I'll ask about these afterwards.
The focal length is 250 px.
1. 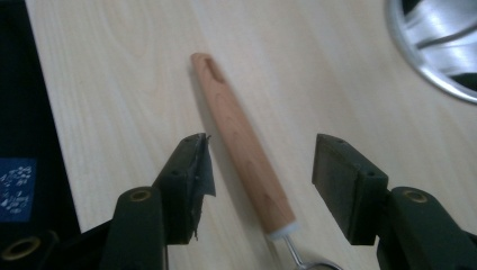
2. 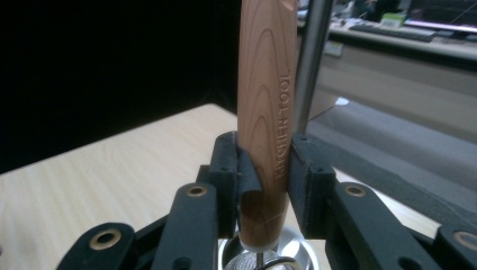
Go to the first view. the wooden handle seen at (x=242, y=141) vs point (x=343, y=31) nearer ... the wooden handle seen at (x=242, y=141)
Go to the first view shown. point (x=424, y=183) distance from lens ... 172 mm
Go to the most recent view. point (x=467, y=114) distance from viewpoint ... 1230 mm
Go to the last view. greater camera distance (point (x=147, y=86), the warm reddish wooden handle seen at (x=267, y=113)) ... point (x=147, y=86)
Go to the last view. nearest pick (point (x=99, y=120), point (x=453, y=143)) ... point (x=99, y=120)
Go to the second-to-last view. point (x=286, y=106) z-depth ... 173 mm
